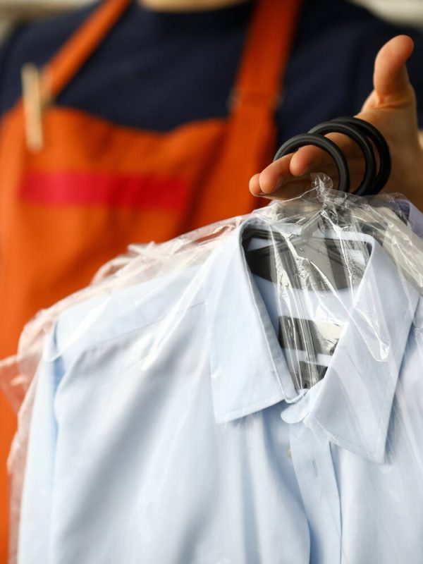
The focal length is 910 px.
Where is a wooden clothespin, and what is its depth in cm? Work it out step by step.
Pixel: (32, 106)
Opposite edges: (30, 63), (35, 151)
Apparent size = √((35 − 30)² + (151 − 63)²) = 88 px
Physical size ≈ 7.0 cm
Distance = focal length × physical size / apparent size = 910 × 7.0 / 88 = 72.4 cm
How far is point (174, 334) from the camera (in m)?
0.457
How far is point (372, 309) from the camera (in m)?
0.420
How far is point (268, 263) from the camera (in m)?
0.449
